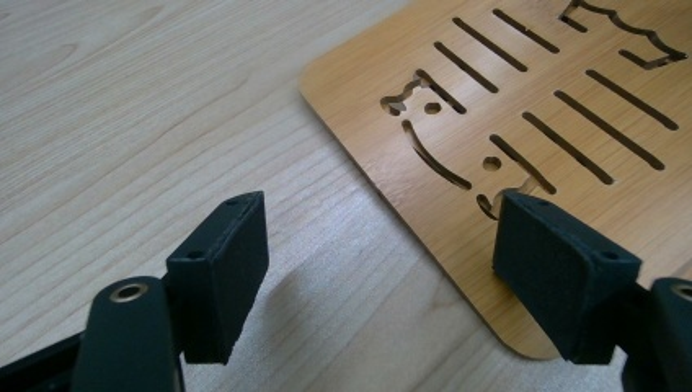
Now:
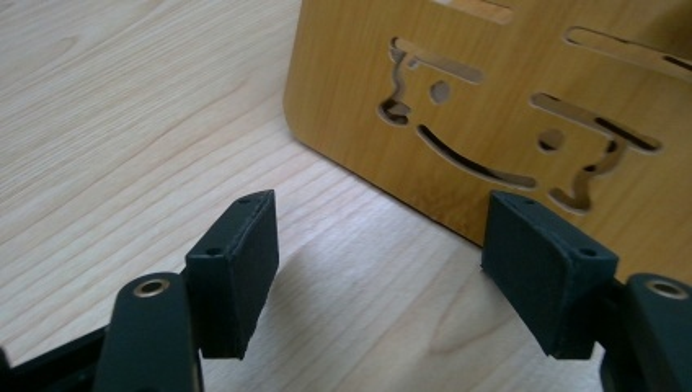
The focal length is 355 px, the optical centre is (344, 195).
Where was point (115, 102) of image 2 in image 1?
[120, 101]
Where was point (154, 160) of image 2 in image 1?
[163, 152]
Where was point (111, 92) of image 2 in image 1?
[116, 92]
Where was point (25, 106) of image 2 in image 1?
[30, 108]
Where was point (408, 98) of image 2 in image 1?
moved
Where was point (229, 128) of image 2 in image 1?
[234, 121]
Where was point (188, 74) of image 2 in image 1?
[190, 74]
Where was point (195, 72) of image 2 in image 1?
[197, 73]
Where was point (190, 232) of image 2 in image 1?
[203, 215]
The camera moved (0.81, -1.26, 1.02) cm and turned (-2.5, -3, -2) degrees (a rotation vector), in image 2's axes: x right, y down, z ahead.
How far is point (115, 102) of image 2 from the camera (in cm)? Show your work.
In image 1: (120, 101)
Lens distortion: small
Corrected for the turn = (120, 101) rotated by (2.5, 3, 2) degrees = (146, 80)
Shift in x = 146 − 115 = 31 px
Pixels from centre = 146 − 344 = -198 px
Depth = (focal length × move right − pixels from centre × move ahead) / shift = (355 × 0.81 − (-198) × 1.02) / 31 = (287.55 − (-201.96)) / 31 = 489.51 / 31 = 15.8 cm
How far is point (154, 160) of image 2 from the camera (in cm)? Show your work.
In image 1: (163, 152)
Lens distortion: small
Corrected for the turn = (163, 152) rotated by (2.5, 3, 2) degrees = (187, 132)
Shift in x = 187 − 154 = 33 px
Pixels from centre = 187 − 344 = -157 px
Depth = (focal length × move right − pixels from centre × move ahead) / shift = (355 × 0.81 − (-157) × 1.02) / 33 = (287.55 − (-160.14)) / 33 = 447.69 / 33 = 13.6 cm
